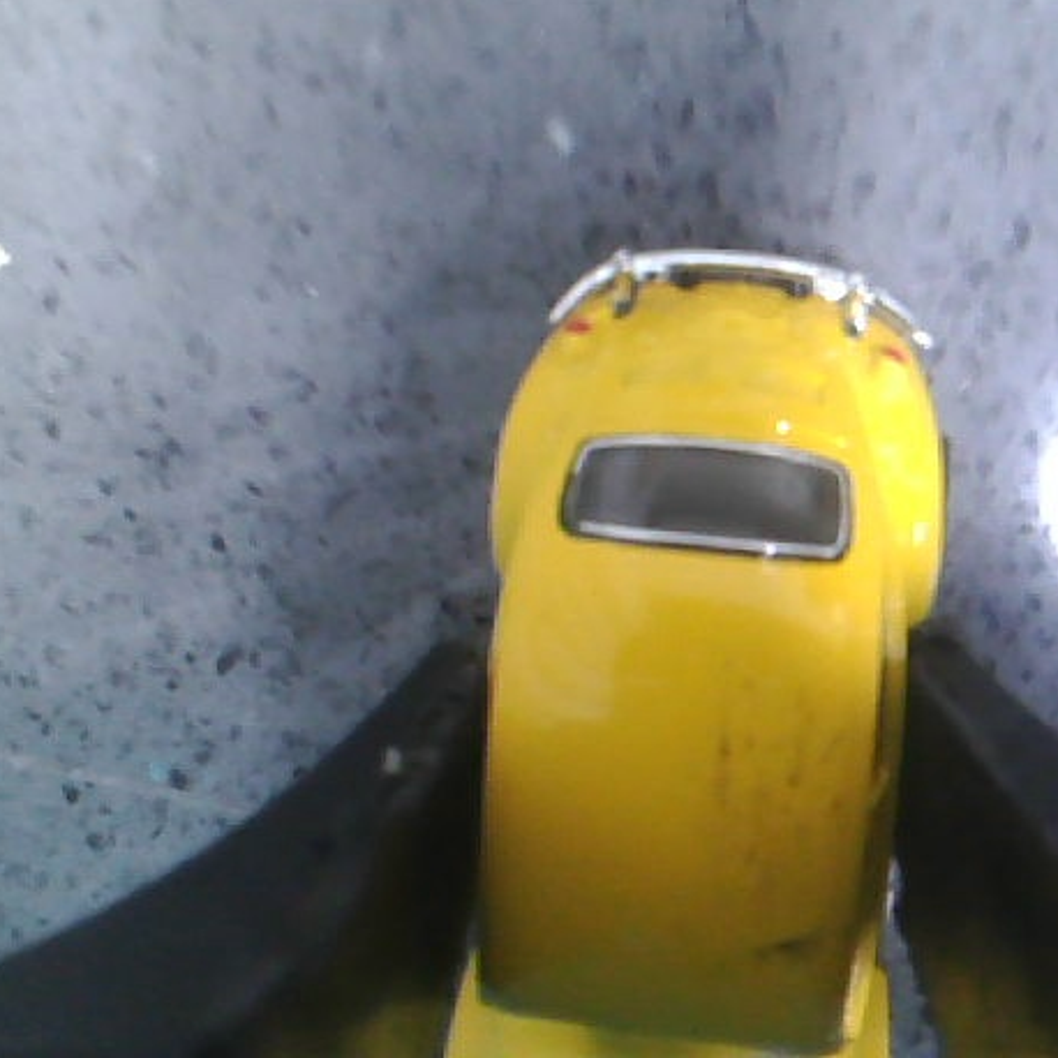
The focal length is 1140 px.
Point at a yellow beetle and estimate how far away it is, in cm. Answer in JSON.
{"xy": [721, 474], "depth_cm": 9.1}
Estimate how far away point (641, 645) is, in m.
0.086
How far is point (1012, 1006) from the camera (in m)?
0.070
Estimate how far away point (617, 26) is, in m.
0.127
